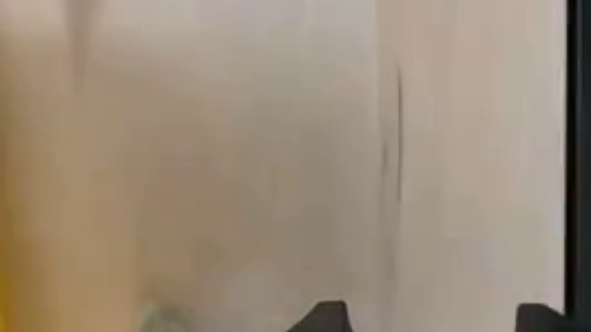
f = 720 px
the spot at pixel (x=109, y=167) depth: 17.8 cm
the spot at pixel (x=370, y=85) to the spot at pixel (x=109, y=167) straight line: 6.7 cm
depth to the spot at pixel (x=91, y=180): 17.8 cm
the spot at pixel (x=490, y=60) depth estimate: 18.8 cm
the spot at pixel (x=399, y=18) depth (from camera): 18.6 cm
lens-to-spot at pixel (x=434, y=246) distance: 18.7 cm
